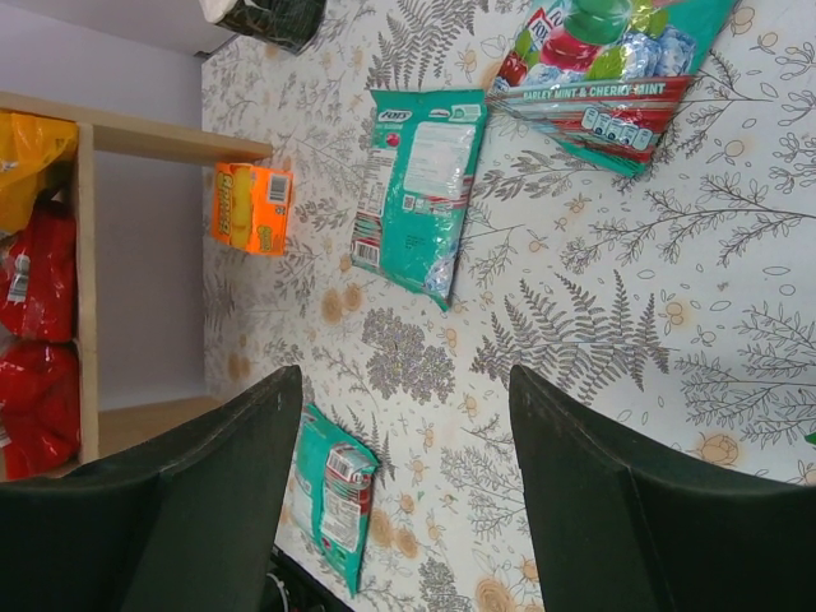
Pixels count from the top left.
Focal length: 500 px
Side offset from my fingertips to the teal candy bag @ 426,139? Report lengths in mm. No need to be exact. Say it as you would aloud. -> Fifteen millimetres right.
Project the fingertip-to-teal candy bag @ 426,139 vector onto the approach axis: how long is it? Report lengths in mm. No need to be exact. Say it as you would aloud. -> Two hundred ninety-two millimetres.
